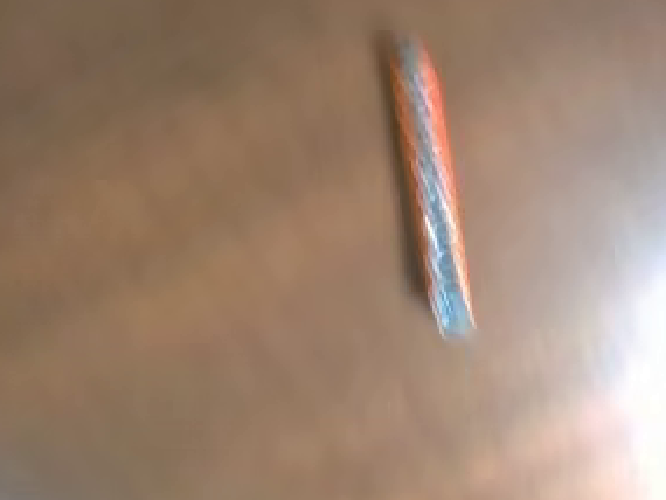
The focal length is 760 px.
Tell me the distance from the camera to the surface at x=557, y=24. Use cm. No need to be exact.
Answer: About 33 centimetres.
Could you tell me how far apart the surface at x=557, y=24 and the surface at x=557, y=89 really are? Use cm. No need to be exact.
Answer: About 3 centimetres.
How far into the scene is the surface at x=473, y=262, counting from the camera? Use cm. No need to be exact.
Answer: About 35 centimetres.
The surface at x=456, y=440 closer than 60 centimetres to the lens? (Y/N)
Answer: Y.
